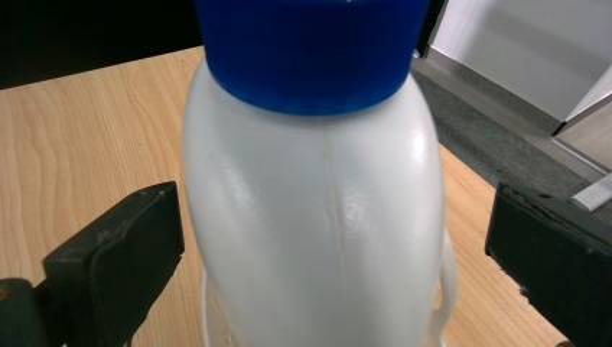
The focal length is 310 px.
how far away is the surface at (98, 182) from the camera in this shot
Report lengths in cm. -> Approximately 30.1 cm.
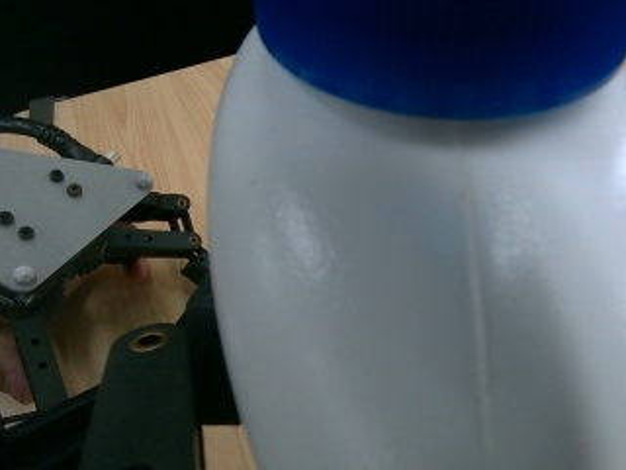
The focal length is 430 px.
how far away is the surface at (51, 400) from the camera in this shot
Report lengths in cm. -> Approximately 17.9 cm.
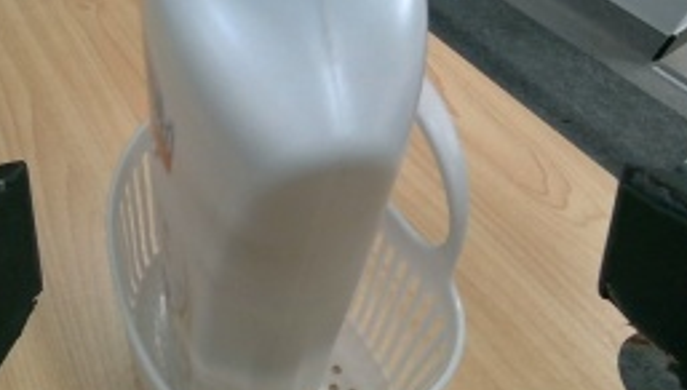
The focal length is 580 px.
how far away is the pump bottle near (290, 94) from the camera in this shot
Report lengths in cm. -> Approximately 8.4 cm.
